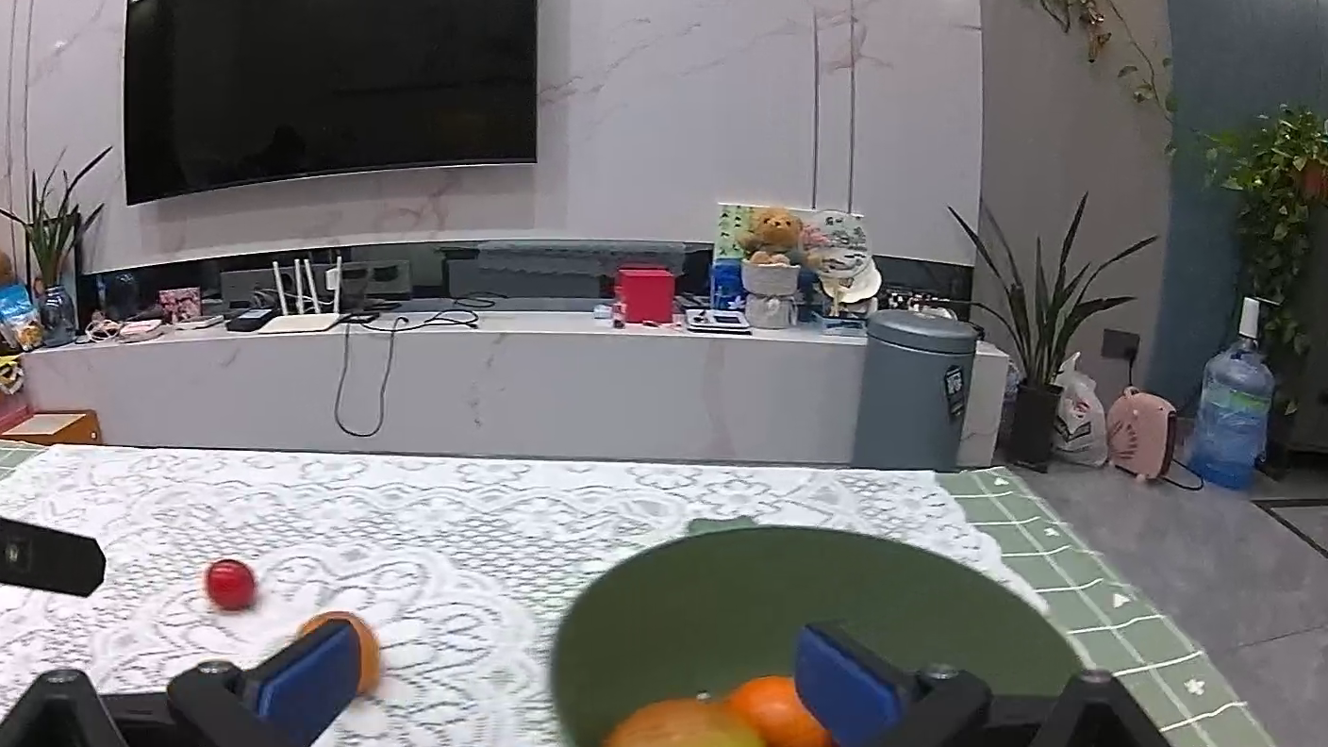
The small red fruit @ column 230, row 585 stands 25mm high.
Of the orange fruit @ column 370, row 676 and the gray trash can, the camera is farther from the gray trash can.
